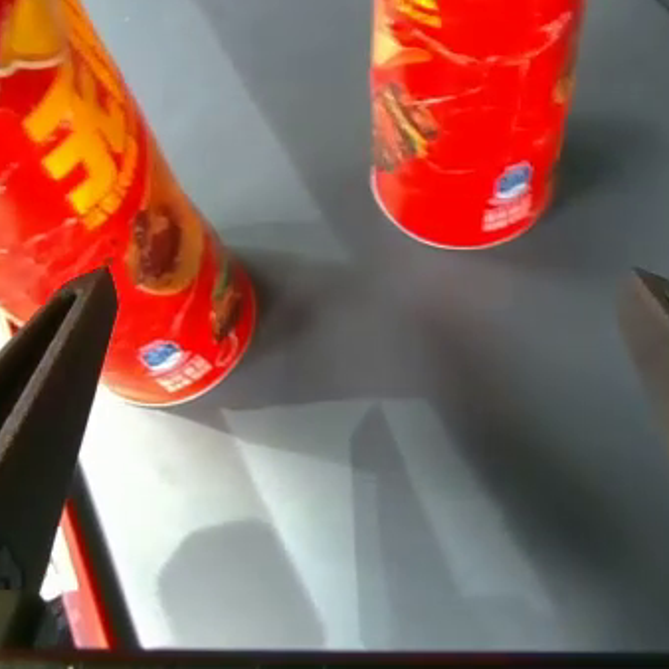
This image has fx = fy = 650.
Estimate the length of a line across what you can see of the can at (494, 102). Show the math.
Physical size ≈ 5.7 cm
Endpoints: (371, 102), (567, 102)
Apparent size = 567 − 371 = 196 px
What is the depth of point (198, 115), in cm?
28.3
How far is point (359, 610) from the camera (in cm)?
19.8
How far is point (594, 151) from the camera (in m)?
0.251
